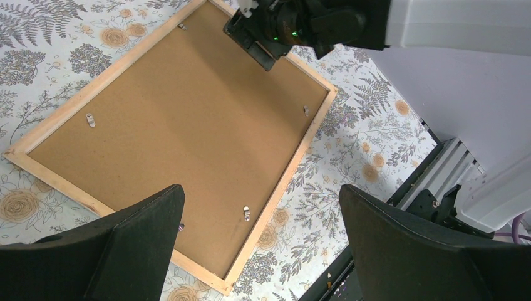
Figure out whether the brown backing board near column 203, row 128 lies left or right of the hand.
Left, no doubt.

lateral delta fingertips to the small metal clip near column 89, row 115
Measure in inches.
Best guess: 10.1 in left.

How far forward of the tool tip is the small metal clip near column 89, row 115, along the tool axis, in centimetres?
Estimated 21.0 cm.

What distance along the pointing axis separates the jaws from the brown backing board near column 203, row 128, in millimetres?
It's 237 mm.

